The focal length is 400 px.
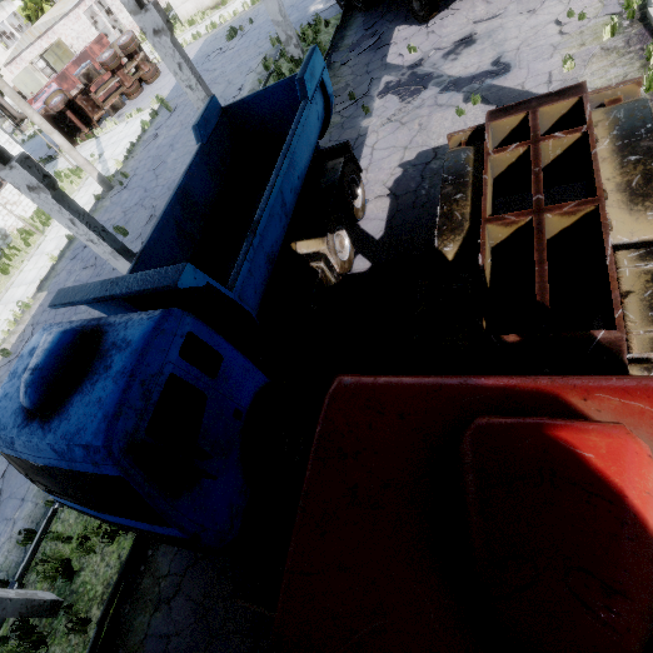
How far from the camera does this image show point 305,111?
7.34m

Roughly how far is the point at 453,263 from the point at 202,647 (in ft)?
22.8

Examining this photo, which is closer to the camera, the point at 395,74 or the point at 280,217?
the point at 280,217

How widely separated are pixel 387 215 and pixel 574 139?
3.95 metres

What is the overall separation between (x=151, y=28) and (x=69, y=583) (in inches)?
521

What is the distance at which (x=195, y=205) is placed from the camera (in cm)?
830

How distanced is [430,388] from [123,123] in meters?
29.3

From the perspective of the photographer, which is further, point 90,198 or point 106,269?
point 90,198

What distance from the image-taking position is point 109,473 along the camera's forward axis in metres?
3.80

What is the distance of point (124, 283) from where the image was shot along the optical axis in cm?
504

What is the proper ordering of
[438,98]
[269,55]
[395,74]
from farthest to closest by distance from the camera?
[269,55]
[395,74]
[438,98]

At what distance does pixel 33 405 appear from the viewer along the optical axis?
419cm

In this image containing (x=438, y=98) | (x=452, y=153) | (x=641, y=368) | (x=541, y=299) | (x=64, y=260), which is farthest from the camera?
(x=64, y=260)

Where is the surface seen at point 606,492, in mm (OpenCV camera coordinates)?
(1113, 666, 1635)

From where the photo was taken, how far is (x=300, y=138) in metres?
7.35

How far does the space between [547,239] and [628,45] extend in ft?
21.3

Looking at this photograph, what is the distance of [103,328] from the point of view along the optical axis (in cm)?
472

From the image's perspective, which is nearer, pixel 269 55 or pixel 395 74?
pixel 395 74

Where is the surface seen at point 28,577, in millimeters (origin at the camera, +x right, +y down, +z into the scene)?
(-6369, 5354, 8015)

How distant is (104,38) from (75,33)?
8971 millimetres

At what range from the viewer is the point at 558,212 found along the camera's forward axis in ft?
17.6

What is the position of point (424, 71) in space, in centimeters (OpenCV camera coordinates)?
(281, -737, 1209)

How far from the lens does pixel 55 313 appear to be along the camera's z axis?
1456 centimetres
